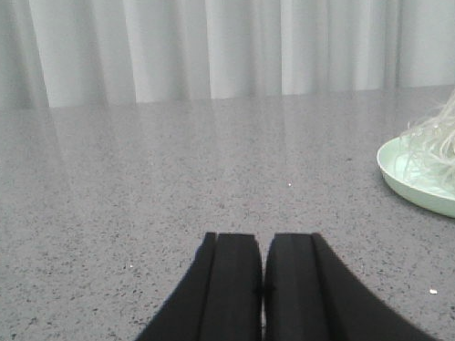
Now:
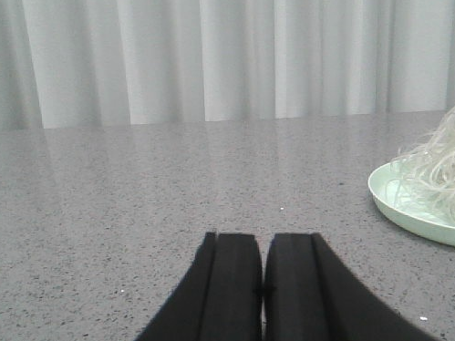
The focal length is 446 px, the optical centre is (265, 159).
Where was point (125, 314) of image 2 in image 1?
[134, 289]
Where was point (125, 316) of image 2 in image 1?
[134, 291]
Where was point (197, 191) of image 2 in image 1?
[204, 168]
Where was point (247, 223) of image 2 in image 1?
[254, 199]
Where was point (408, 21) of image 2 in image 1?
out of view
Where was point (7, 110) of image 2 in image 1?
[13, 90]
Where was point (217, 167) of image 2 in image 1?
[224, 144]
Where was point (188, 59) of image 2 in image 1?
[192, 35]
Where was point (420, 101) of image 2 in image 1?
[430, 75]
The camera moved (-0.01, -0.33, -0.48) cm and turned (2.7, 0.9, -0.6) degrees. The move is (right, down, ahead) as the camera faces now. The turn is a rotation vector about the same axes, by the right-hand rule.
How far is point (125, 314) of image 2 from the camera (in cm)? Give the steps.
Same point in image 1: (134, 289)
Lens distortion: small
Corrected for the turn = (134, 289) rotated by (-2.7, -0.9, 0.6) degrees = (123, 311)
Shift in y = 311 - 314 = -3 px, too small to triangulate
Depth by eye: about 28.3 cm
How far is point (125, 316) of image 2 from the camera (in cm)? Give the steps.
Same point in image 1: (134, 291)
Lens distortion: small
Corrected for the turn = (134, 291) rotated by (-2.7, -0.9, 0.6) degrees = (123, 313)
Shift in y = 313 - 316 = -3 px, too small to triangulate
Depth by eye: about 28.0 cm
